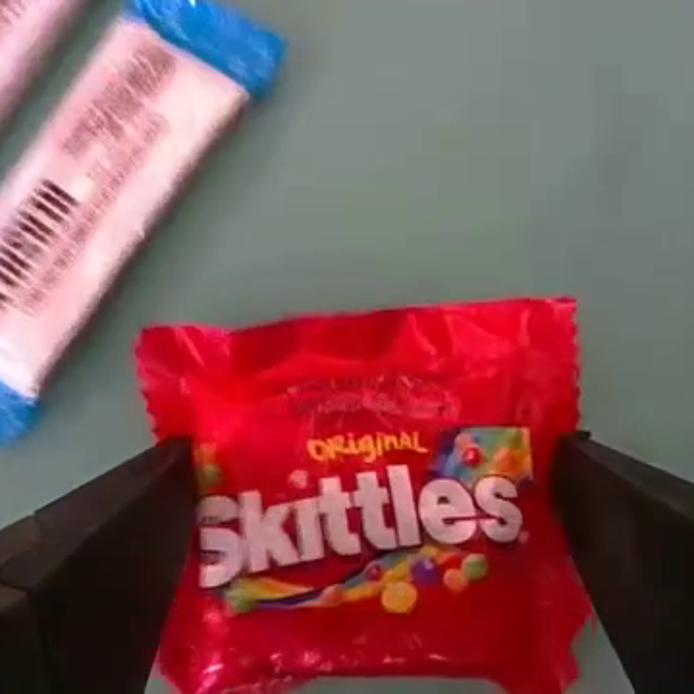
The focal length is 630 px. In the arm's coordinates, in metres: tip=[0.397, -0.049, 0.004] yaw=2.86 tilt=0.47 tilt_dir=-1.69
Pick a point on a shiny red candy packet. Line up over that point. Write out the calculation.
Shiny red candy packet: at (361, 490)
Where the gripper would land: (377, 461)
Gap right in the image ~ -0.002 m
Gap up in the image ~ -0.004 m
Image right, in the arm's axes = (cos(yaw), sin(yaw)) = (cos(2.86), sin(2.86)) = (-0.961, 0.278)
Image up, in the arm's axes = (-sin(yaw), cos(yaw)) = (-0.278, -0.961)
Move = gap right * image right + gap up * image up = -0.002 * (-0.961, 0.278) + (-0.004) * (-0.278, -0.961) = (0.003, 0.003) m
Goal = tip + move = (0.397, -0.049) + (0.003, 0.003) = (0.400, -0.046) m
Length of the move = sqrt(0.003**2 + 0.003**2) = 0.004 m
Lined up before moving (within 0.02 m)? 0.004 < 0.02, so yes
